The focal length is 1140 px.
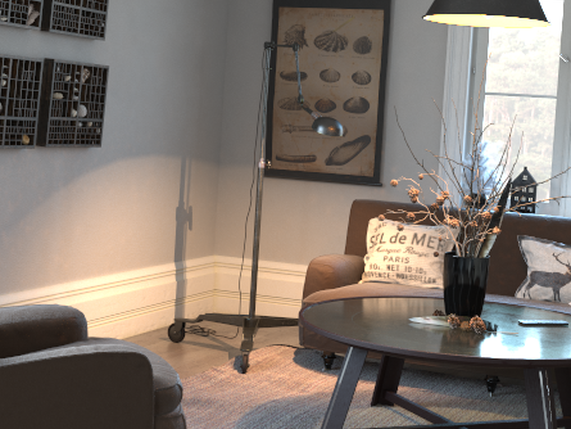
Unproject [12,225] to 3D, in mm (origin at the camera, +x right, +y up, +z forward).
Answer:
(-1251, -47, 5320)

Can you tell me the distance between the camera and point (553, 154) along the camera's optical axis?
636 cm

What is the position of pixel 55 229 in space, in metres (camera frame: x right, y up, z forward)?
(-1.12, -0.07, 5.64)

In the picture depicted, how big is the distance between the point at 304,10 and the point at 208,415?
2996mm

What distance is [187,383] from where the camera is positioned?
512 centimetres

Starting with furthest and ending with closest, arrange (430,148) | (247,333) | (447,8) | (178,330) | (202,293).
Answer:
1. (202,293)
2. (430,148)
3. (178,330)
4. (247,333)
5. (447,8)

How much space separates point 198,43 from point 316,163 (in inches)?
39.6

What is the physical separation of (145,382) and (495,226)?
5.32 ft

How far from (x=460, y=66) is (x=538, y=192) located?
0.85 meters

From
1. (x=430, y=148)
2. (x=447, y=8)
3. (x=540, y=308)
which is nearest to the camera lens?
(x=447, y=8)

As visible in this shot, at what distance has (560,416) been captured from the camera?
15.3 feet

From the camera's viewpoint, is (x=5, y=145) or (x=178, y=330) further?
(x=178, y=330)

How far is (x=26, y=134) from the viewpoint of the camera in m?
5.25

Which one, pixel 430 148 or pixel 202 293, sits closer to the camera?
pixel 430 148

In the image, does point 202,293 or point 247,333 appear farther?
point 202,293

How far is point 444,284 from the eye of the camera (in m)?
4.41

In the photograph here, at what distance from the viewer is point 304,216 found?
6.95 metres

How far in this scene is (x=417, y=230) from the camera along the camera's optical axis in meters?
5.87

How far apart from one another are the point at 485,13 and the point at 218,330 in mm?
3082

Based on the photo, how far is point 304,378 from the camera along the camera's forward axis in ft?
17.8

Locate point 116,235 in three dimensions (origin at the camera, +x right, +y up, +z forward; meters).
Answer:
(-0.90, -0.11, 6.14)

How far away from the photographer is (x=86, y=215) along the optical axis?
5.87 m

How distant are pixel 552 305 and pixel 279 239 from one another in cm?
215
